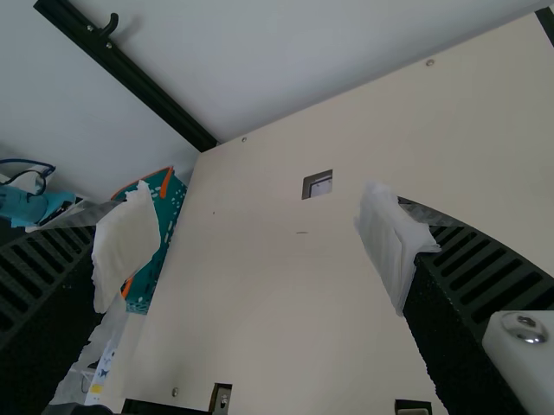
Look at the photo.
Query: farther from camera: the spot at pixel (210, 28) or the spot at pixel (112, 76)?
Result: spot at pixel (112, 76)
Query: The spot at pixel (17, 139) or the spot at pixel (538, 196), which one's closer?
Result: spot at pixel (538, 196)
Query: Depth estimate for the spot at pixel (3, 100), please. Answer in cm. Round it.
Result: 93
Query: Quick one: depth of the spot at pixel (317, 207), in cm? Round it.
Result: 59
